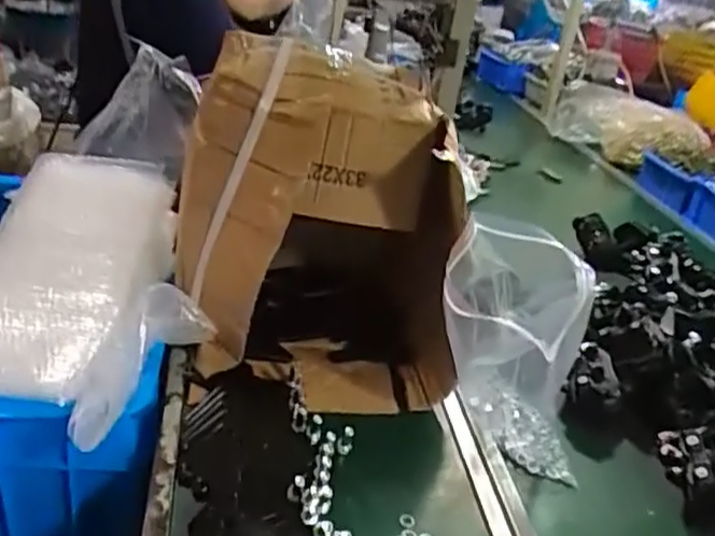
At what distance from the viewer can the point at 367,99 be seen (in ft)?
2.456

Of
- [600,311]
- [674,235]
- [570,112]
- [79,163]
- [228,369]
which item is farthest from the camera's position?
[570,112]

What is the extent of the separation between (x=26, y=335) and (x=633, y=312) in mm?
700

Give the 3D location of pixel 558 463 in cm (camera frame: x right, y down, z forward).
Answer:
(19.8, 19.3, 70.2)

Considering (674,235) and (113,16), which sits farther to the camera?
(674,235)

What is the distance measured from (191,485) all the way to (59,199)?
16.73 inches

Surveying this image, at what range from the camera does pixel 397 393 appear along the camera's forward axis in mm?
751

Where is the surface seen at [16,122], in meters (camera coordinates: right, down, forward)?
(-0.808, -0.346, 1.686)

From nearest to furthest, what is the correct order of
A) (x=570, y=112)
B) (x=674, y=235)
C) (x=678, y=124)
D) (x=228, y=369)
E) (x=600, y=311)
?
1. (x=228, y=369)
2. (x=600, y=311)
3. (x=674, y=235)
4. (x=678, y=124)
5. (x=570, y=112)

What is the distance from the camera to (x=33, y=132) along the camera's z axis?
5.870 ft

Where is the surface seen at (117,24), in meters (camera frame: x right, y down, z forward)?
(-0.349, -0.356, 1.036)

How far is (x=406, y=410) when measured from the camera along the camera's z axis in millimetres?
748

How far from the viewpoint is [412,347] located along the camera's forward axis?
35.44 inches

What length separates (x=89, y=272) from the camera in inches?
28.86

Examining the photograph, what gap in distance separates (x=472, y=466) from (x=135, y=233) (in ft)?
1.589

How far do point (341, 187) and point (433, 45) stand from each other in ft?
0.816

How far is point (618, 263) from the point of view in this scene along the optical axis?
123.3cm

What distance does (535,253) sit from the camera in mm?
625

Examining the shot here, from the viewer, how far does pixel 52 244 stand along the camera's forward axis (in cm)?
76.5

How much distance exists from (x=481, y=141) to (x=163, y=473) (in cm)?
166.1

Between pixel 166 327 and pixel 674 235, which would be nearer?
pixel 166 327

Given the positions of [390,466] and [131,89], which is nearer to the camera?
[390,466]

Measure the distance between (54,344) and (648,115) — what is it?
6.183 ft
